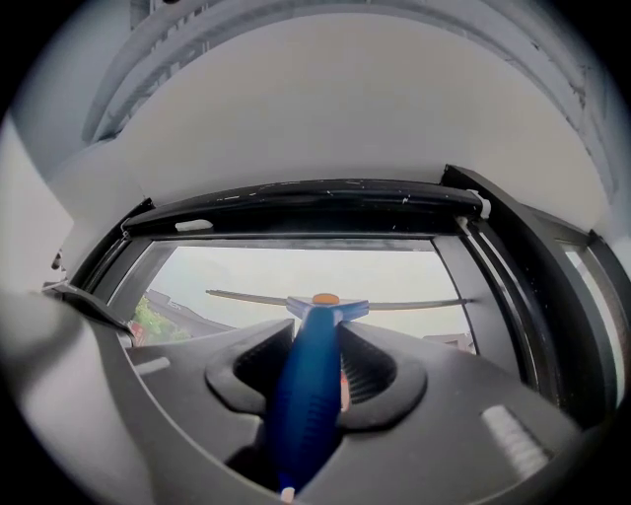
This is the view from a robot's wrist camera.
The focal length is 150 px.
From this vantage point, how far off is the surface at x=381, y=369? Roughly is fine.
6 cm from the camera.
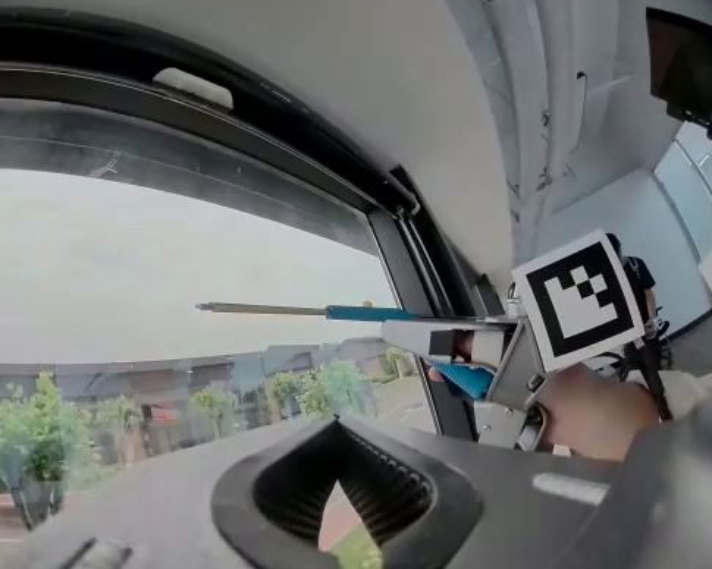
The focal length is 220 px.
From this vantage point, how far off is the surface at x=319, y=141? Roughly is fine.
25 cm from the camera.
